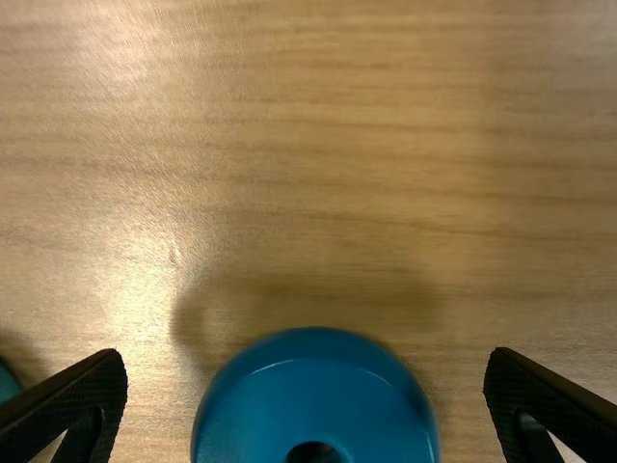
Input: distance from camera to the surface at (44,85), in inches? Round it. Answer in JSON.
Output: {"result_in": 4}
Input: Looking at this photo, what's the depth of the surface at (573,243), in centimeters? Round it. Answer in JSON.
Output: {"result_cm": 10}
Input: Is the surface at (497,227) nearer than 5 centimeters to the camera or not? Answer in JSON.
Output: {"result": false}
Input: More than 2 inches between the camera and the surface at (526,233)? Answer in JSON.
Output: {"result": true}
